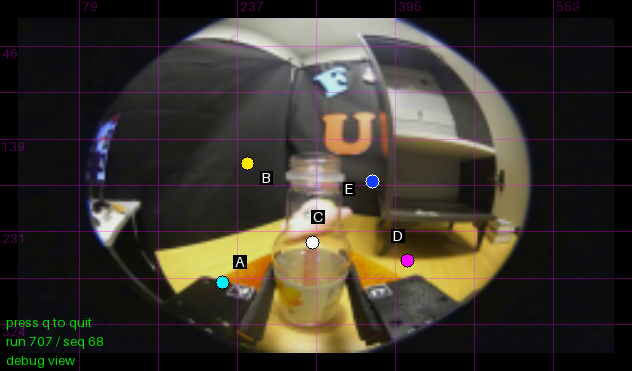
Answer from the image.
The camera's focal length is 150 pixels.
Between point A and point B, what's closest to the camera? point A
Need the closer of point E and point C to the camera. point C
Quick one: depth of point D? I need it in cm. 27.3 cm
